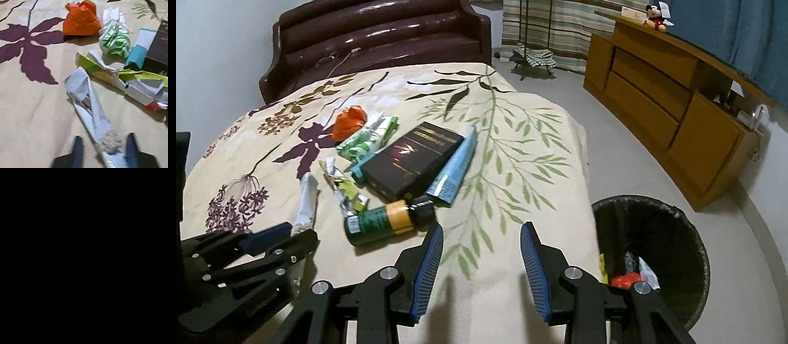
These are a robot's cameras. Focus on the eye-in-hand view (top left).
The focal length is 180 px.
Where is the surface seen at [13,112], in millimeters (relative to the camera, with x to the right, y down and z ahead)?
(-59, 23, 144)

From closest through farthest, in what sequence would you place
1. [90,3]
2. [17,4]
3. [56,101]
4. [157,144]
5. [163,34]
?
[157,144] < [56,101] < [163,34] < [90,3] < [17,4]

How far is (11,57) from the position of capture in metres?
0.192

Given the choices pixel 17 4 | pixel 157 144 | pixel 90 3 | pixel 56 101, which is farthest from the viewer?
pixel 17 4

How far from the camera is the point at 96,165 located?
0.113m

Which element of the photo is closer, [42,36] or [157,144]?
[157,144]

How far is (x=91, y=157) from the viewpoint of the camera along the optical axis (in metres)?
0.117

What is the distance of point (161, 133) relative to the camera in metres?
0.127

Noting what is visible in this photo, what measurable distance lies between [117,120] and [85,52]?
84 mm

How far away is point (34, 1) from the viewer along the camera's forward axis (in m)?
0.292

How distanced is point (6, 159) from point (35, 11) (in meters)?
0.222

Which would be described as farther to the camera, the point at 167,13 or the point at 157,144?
the point at 167,13

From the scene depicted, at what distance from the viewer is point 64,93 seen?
156 millimetres

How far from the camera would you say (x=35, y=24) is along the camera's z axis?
23.5cm

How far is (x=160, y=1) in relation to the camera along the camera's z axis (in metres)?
0.301

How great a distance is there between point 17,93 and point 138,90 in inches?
4.13

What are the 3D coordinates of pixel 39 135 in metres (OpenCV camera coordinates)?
(-0.034, 0.037, 0.130)

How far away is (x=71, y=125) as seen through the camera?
135 millimetres

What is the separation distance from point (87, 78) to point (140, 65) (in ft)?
0.172

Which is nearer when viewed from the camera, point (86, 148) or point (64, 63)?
point (86, 148)

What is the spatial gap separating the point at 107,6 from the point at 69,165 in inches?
9.57

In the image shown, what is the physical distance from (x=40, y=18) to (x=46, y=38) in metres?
0.059

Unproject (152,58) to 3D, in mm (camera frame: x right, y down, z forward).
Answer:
(59, -23, 150)
